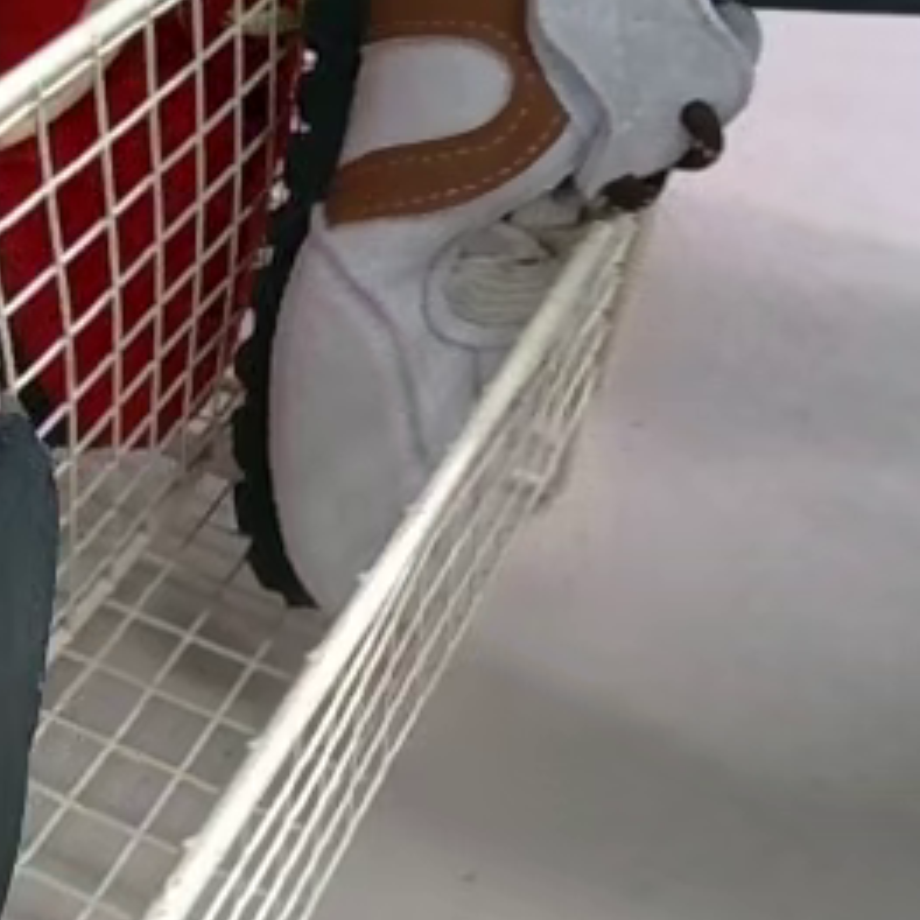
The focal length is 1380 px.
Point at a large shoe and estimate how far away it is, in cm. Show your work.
Position in the image: (522, 43)
Endpoints: (321, 58), (671, 168)
Size in the image = sqrt((671 - 321)**2 + (168 - 58)**2) = 367 px
Physical size ~ 5.5 cm
Distance from the camera = focal length * physical size / size in the image = 1380 * 5.5 / 367 = 20.7 cm
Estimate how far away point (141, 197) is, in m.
0.24
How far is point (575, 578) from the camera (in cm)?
30.4
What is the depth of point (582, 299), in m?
0.21
